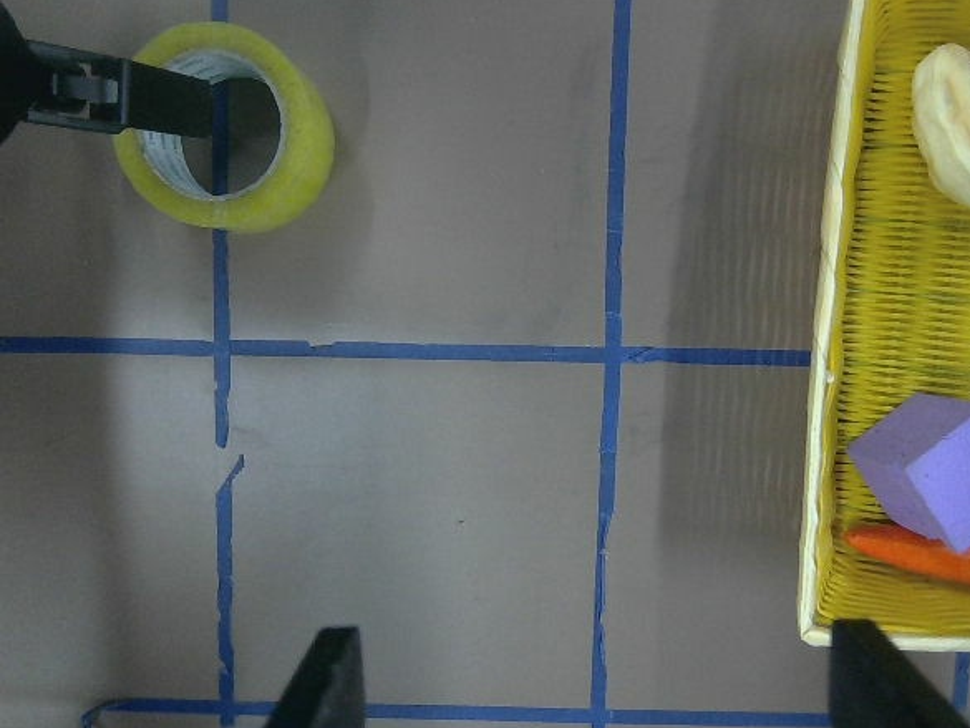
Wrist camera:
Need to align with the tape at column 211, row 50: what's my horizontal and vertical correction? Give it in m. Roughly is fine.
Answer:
left 0.19 metres, then up 0.20 metres
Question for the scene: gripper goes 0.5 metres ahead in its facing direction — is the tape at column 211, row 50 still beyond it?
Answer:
no
